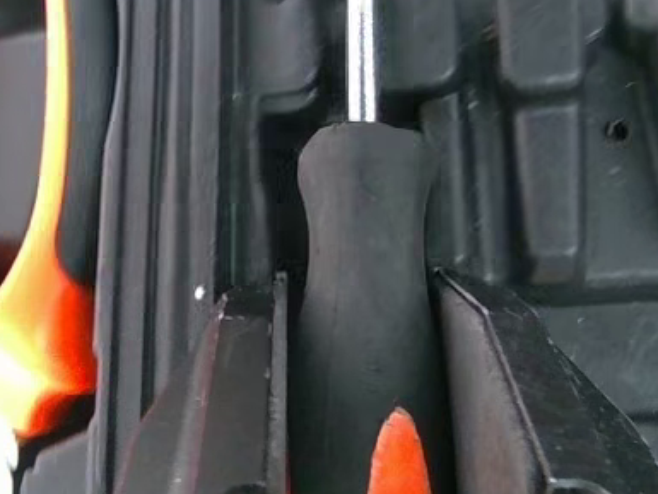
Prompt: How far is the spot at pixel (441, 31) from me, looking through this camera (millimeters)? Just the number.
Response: 106

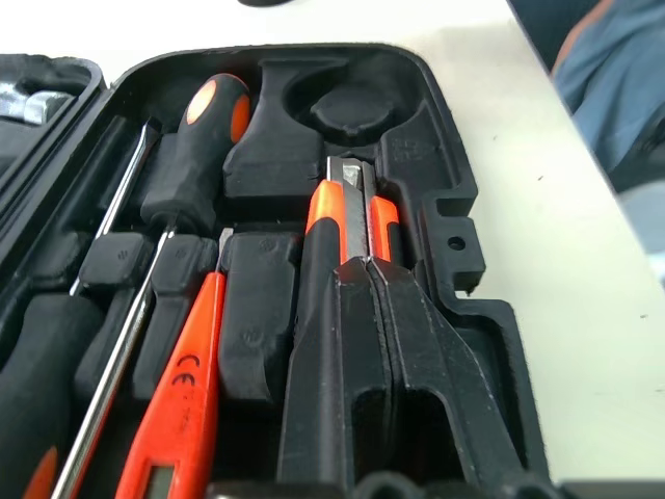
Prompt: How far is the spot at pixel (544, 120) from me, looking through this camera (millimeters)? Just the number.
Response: 189

